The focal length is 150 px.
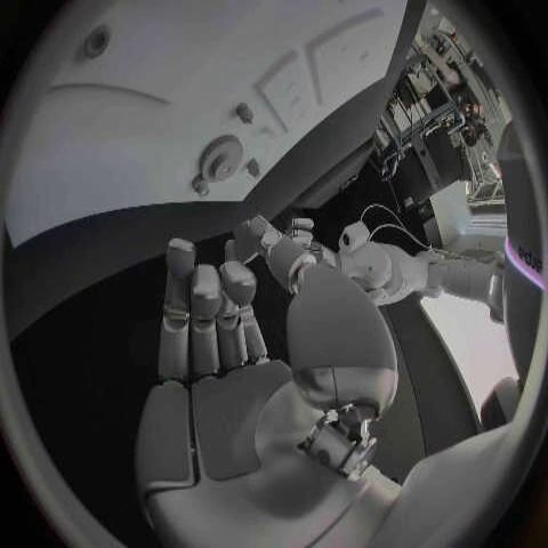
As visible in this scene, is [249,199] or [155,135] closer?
[155,135]

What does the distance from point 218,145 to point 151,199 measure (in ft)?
0.319

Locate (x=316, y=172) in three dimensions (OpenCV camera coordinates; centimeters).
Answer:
(18.8, -32.0, 54.8)

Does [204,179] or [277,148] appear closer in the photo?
[204,179]

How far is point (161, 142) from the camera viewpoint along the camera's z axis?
10.1 centimetres

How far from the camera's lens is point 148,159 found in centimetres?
10.5

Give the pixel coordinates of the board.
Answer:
(137, 150)

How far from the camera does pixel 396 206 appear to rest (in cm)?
193.5

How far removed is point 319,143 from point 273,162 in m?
0.152

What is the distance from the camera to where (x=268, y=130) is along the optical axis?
0.183 m

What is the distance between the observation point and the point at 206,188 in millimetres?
186

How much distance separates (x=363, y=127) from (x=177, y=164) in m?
0.538

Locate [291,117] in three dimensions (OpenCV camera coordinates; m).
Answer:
(0.032, -0.179, 0.176)

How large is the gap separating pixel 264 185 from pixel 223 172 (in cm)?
20.9

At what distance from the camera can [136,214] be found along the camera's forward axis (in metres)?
0.150

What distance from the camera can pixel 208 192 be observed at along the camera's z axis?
0.628 ft

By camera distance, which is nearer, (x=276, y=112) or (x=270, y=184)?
(x=276, y=112)

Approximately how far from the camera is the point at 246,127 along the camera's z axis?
0.518ft
